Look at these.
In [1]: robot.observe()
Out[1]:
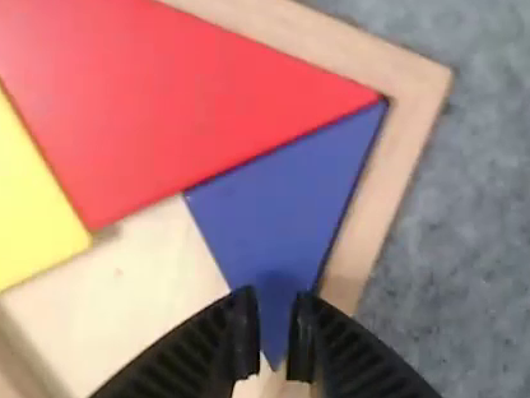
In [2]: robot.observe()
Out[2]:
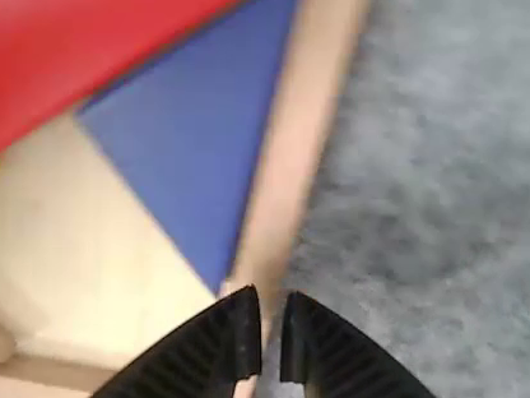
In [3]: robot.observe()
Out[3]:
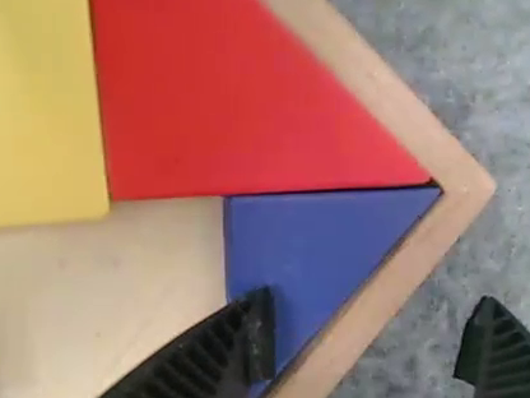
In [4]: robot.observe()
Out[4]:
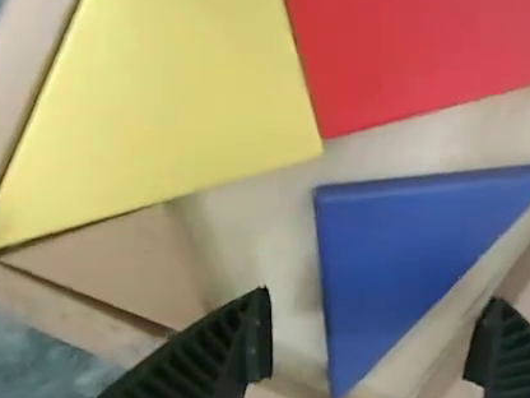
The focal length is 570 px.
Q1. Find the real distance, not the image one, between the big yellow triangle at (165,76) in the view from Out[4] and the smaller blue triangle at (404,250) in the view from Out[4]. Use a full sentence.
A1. Measured point to point, the big yellow triangle at (165,76) in the view from Out[4] and the smaller blue triangle at (404,250) in the view from Out[4] are 5.8cm apart.

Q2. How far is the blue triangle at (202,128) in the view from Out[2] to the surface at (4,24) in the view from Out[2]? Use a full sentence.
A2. Measured in 3D, the distance from the blue triangle at (202,128) in the view from Out[2] to the surface at (4,24) in the view from Out[2] is 3.7cm.

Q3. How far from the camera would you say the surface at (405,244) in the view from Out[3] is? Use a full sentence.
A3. The surface at (405,244) in the view from Out[3] lies at roughly 12.7cm from the camera.

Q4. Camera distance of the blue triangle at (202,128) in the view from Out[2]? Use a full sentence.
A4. The estimated depth of the blue triangle at (202,128) in the view from Out[2] from the camera is 10.7cm.

